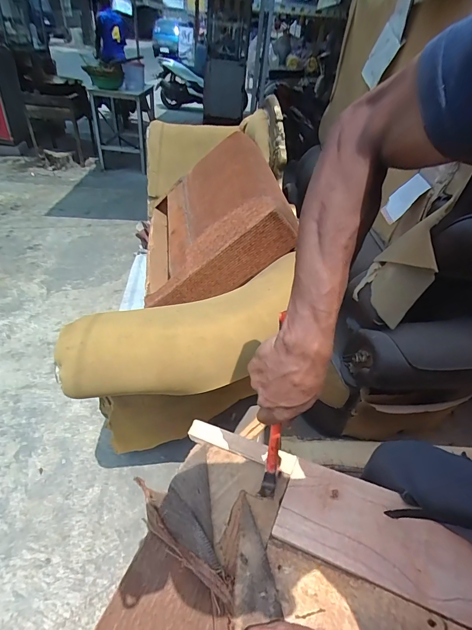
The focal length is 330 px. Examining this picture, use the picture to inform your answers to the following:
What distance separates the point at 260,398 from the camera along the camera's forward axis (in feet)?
1.317

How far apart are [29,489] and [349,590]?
3.385 ft

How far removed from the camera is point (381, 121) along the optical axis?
29.9 cm

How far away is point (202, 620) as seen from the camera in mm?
381

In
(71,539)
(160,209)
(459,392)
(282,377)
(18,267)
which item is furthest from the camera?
(18,267)

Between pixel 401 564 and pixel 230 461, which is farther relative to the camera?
pixel 230 461

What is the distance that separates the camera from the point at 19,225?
81.86 inches

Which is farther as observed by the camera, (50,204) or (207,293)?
(50,204)

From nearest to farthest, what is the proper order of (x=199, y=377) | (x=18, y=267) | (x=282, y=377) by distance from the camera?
(x=282, y=377)
(x=199, y=377)
(x=18, y=267)

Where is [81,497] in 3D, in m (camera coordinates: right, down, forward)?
(-0.483, 0.570, 1.039)

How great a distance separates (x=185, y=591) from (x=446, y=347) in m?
0.902

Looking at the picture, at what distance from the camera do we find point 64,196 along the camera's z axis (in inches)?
97.43

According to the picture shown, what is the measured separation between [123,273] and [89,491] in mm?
1218

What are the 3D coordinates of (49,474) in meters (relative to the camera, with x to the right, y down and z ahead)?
(-0.606, 0.516, 1.078)

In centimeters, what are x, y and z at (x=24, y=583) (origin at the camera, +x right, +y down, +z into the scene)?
(-55.7, 70.6, 87.5)

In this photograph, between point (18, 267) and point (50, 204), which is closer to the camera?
point (18, 267)

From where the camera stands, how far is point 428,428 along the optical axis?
1290 mm

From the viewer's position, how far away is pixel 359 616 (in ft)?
1.230

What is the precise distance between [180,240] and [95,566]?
3.460ft

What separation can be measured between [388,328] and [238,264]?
1.591 feet

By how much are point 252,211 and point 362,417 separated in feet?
2.869

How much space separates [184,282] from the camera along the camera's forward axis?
1.074 meters

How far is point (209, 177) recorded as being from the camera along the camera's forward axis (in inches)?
56.15
